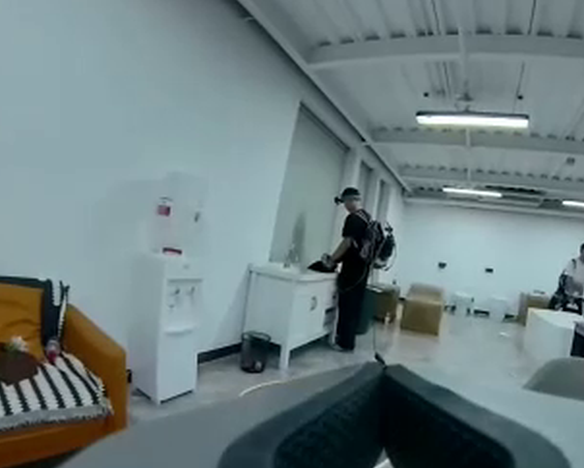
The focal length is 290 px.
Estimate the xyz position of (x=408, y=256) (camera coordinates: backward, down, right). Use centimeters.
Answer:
(-523.6, 43.7, 218.1)

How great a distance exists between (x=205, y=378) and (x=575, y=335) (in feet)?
8.770

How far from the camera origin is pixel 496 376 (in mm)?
2249

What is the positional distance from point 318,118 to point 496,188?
11.479 feet

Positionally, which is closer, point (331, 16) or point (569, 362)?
point (569, 362)

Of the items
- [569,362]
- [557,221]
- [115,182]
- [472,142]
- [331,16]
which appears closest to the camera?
[569,362]

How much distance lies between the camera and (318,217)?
3850mm

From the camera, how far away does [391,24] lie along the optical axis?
202.4cm

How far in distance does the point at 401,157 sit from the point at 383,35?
111.91 inches

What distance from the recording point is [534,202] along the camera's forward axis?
4.073 m

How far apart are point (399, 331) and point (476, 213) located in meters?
2.722

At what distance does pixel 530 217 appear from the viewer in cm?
414.0

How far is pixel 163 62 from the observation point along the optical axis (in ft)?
5.714

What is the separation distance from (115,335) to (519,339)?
16.401ft

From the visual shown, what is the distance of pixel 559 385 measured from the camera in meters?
0.621

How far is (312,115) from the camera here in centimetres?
341.2

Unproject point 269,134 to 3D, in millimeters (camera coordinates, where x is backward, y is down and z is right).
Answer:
(-2656, -897, -223)

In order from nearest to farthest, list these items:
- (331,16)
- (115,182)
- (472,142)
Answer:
(115,182)
(331,16)
(472,142)

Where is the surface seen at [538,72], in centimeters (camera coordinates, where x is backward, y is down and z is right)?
(-184.7, -153.5, 215.6)

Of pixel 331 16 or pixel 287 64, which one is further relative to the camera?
pixel 287 64

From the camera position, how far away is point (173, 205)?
5.713 ft

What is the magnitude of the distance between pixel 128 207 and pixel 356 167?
3292 mm

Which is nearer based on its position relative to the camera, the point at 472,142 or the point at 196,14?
the point at 196,14
